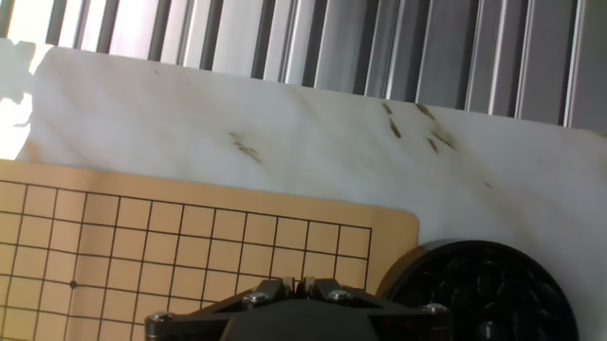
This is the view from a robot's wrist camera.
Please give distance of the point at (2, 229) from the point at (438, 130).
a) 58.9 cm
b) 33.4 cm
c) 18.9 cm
b

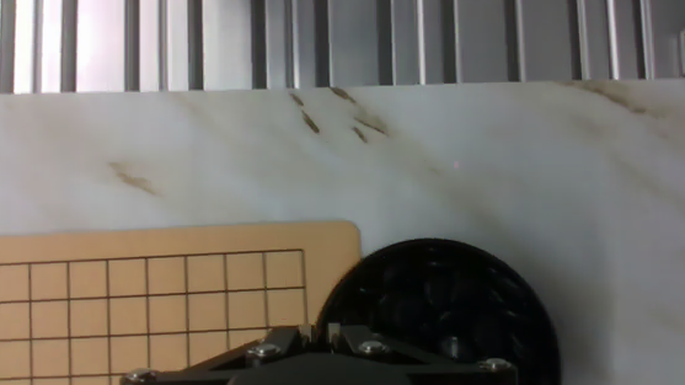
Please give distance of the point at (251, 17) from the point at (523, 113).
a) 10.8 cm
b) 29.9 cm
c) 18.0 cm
c

